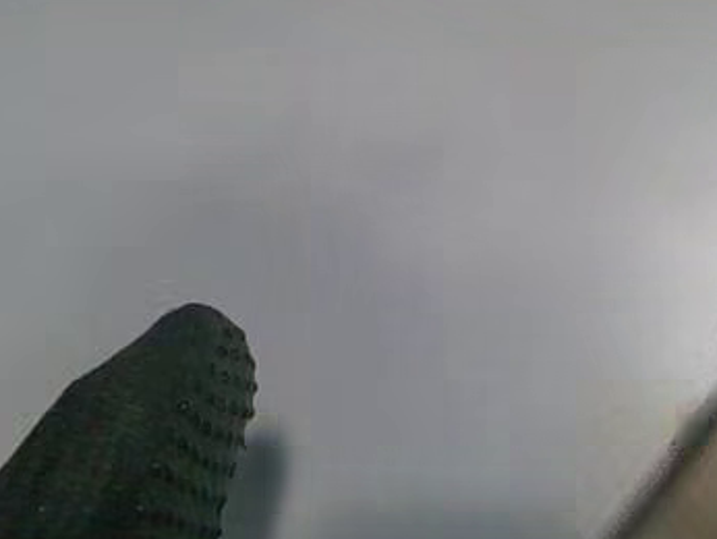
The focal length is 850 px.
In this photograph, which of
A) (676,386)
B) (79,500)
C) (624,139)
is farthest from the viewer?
(624,139)

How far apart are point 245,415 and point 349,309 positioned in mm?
54

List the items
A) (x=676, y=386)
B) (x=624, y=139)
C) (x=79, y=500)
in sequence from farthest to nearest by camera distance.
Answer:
(x=624, y=139)
(x=676, y=386)
(x=79, y=500)

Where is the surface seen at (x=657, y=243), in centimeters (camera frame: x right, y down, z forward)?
(5.7, -0.5, 15.6)

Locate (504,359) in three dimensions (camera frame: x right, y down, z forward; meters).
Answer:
(0.025, 0.016, 0.145)

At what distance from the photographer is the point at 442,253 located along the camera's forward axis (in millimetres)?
163

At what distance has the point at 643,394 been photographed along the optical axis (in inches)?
5.32

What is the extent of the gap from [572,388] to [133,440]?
0.282 ft

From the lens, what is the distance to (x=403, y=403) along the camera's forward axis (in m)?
0.14

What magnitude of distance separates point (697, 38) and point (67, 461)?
17.7 centimetres

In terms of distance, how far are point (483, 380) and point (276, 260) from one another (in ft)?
0.17

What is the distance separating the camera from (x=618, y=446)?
129mm

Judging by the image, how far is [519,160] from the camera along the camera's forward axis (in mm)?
178

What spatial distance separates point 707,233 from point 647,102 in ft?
0.13

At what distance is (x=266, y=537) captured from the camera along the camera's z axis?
0.13 metres

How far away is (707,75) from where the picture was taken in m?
0.19

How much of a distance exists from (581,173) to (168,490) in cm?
12.2

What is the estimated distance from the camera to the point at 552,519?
0.405ft

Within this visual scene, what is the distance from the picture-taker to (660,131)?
0.578 feet

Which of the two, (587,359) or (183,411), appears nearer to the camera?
(183,411)

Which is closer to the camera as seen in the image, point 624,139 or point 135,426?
point 135,426

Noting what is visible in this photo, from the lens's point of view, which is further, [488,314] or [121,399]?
[488,314]

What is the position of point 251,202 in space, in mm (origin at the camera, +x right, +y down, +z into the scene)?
(-22, -14, 183)
